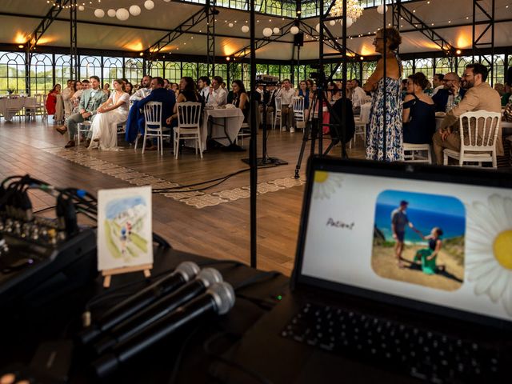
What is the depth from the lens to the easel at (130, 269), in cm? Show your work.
Edges: (102, 280), (151, 269)
Real size parallel to the image plane ≈ 9.2 cm
Size in the image = sqrt((151 - 102)^2 + (280 - 269)^2) = 50 px
Focal length ≈ 480 px
Depth = focal length * real size / size in the image = 480 * 9.2 / 50 = 88.3 cm
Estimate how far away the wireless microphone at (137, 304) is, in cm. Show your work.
Edges: (80, 339), (197, 264)
Real size parallel to the image plane ≈ 21.3 cm
Size in the image = sqrt((197 - 80)^2 + (339 - 264)^2) = 139 px
Depth = focal length * real size / size in the image = 480 * 21.3 / 139 = 73.6 cm
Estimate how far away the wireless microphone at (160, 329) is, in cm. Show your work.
Edges: (93, 366), (234, 291)
Real size parallel to the image plane ≈ 22.4 cm
Size in the image = sqrt((234 - 93)^2 + (366 - 291)^2) = 160 px
Depth = focal length * real size / size in the image = 480 * 22.4 / 160 = 67.2 cm
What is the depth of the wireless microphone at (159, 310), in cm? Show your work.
Edges: (95, 347), (218, 271)
Real size parallel to the image plane ≈ 21.3 cm
Size in the image = sqrt((218 - 95)^2 + (347 - 271)^2) = 145 px
Depth = focal length * real size / size in the image = 480 * 21.3 / 145 = 70.5 cm
